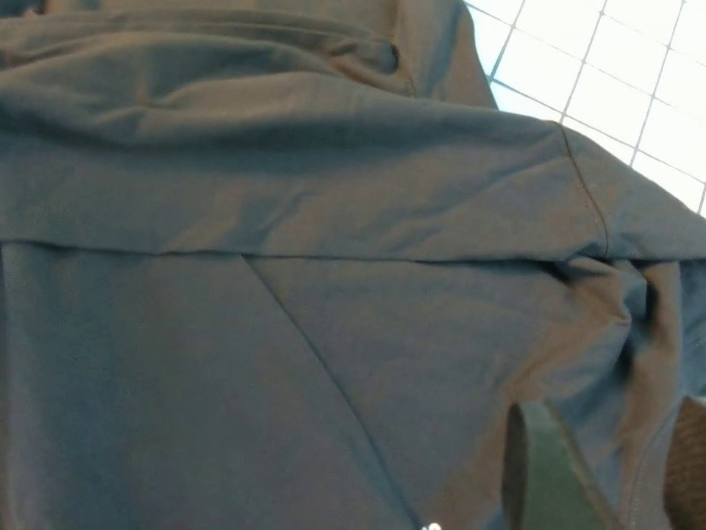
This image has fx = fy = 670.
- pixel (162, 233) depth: 32.9 cm.
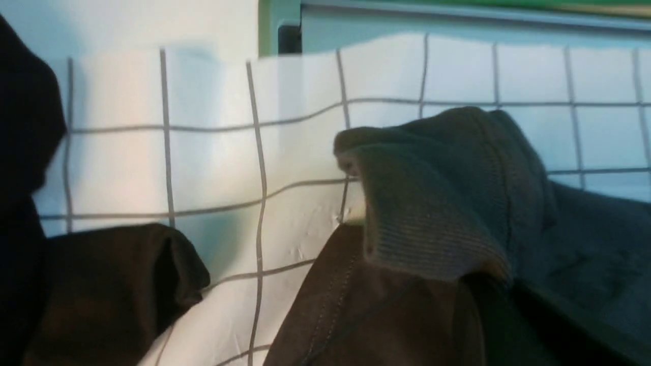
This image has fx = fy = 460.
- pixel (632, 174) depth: 26.3 cm.
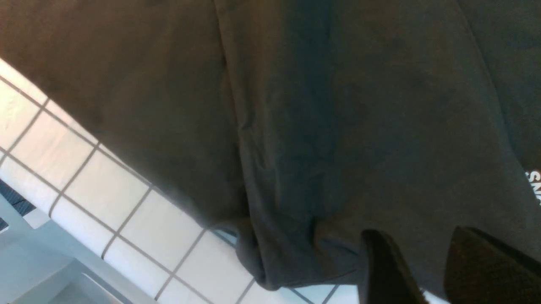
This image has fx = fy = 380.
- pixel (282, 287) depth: 26.5 cm.
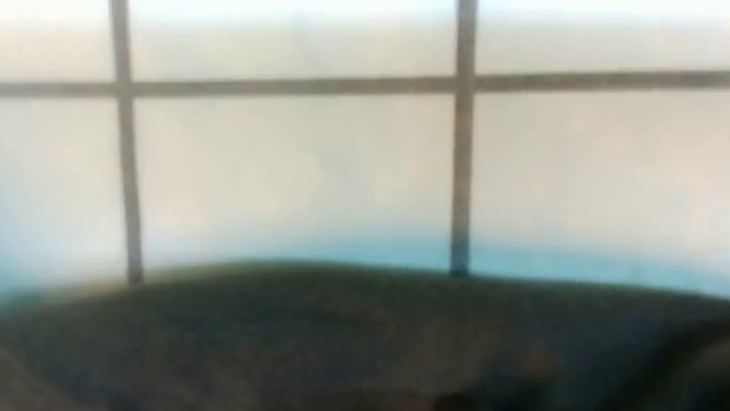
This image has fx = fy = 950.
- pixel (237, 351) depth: 13.2 cm.
